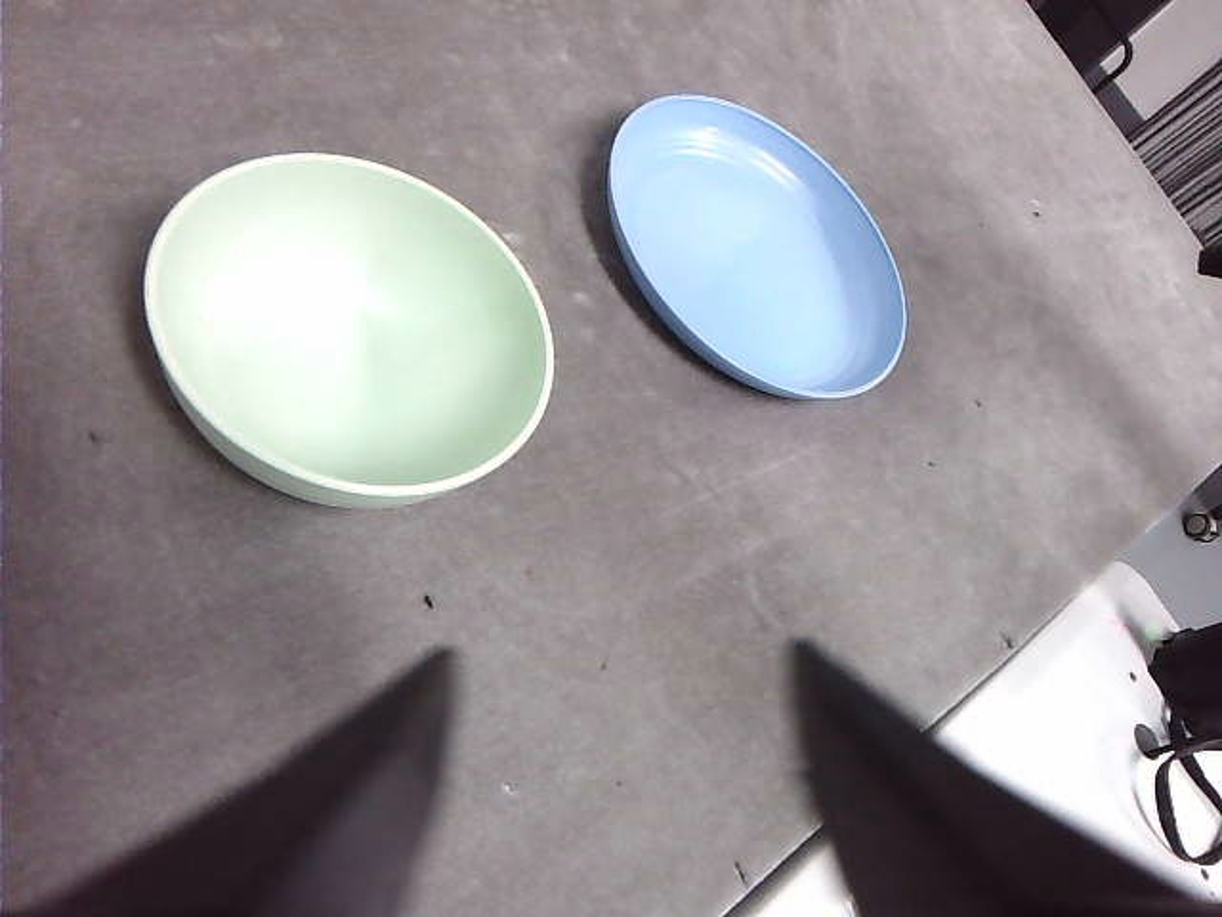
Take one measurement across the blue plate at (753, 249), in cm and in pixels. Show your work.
Actual span ≈ 19.8 cm
Opposite edges: (624, 121), (881, 378)
Span in the image = sqrt((881 - 624)^2 + (378 - 121)^2) = 363 px
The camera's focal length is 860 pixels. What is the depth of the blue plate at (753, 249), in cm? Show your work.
Depth = focal length * actual span / span in the image = 860 * 19.8 / 363 = 46.9 cm
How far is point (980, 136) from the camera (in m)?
0.73
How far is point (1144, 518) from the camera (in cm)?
59.7
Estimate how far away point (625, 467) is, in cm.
39.5
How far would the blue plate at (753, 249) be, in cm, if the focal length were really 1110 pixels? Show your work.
Depth = focal length * actual span / span in the image = 1110 * 19.8 / 363 = 60.5 cm
